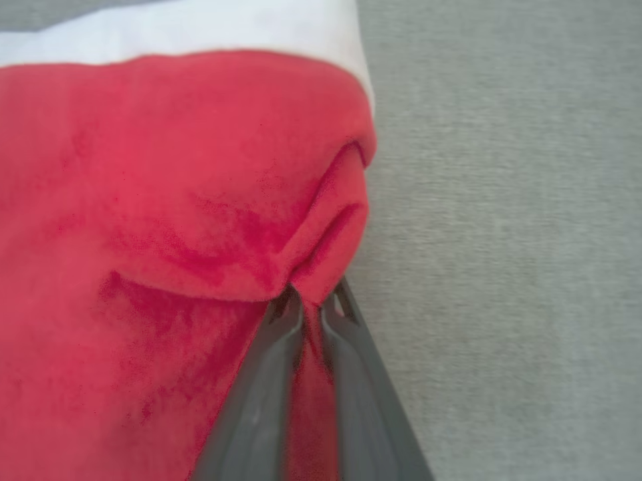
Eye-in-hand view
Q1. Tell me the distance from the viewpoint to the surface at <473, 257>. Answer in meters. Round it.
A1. 0.12

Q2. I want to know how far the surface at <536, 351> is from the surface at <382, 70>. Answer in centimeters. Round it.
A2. 12

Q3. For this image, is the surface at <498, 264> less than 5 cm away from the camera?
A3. nope

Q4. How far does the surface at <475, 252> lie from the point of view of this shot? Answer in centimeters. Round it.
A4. 12

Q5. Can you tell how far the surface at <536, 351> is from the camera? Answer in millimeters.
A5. 113

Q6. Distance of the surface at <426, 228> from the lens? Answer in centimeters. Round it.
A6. 12

